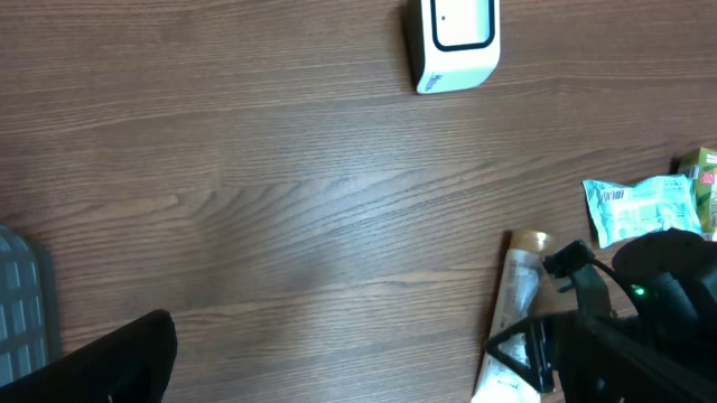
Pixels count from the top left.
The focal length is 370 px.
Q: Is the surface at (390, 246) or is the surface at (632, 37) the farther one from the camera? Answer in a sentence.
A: The surface at (632, 37) sits farther back.
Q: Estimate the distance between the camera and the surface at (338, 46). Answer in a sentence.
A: It's roughly 17.0 inches from the lens.
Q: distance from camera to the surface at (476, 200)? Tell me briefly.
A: Roughly 17.4 inches from the viewpoint.
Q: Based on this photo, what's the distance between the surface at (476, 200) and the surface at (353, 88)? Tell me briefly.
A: About 7.9 inches apart.
